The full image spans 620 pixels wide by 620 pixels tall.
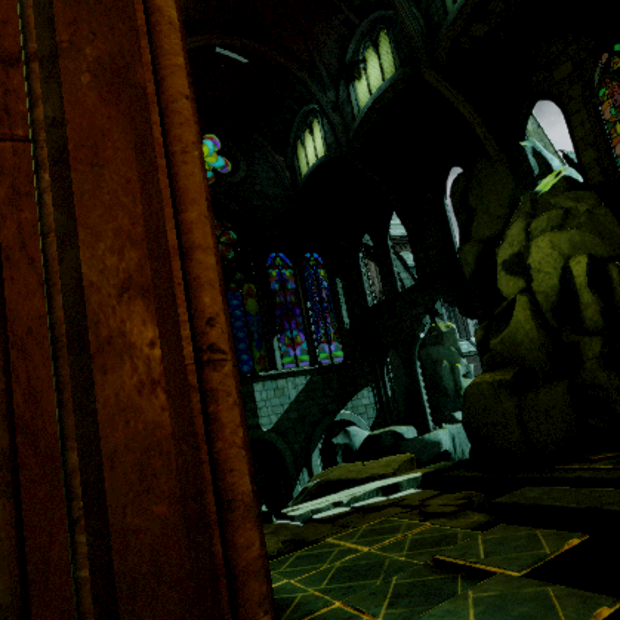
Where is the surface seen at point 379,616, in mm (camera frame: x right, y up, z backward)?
(614, -2656, -3938)

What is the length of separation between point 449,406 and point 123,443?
90.2 feet

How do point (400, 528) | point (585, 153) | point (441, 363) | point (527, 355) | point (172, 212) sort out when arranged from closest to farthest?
point (172, 212), point (400, 528), point (527, 355), point (585, 153), point (441, 363)

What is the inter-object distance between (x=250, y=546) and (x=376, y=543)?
19.1 feet

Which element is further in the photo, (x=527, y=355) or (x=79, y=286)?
(x=527, y=355)

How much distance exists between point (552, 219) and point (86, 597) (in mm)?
16232

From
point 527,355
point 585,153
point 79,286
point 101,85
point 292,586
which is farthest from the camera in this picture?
point 585,153

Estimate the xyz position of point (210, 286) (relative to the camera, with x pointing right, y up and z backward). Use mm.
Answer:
(-231, 54, -1162)

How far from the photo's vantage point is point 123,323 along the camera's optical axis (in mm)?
917

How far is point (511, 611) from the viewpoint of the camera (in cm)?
328

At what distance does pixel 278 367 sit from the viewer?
24168mm

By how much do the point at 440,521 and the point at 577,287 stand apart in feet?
30.8

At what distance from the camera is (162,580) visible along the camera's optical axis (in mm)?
820

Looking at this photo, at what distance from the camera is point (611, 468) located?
11087mm

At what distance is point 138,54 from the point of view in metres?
1.15

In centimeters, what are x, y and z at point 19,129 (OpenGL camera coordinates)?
(-62, 39, -110)

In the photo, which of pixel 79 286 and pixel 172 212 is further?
pixel 172 212

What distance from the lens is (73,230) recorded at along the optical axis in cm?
93

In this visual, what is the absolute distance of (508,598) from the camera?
3.49 meters

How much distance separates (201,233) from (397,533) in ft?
20.9

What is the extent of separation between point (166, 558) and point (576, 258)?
14951 millimetres

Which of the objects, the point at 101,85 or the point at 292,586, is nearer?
the point at 101,85

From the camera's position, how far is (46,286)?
0.93 metres
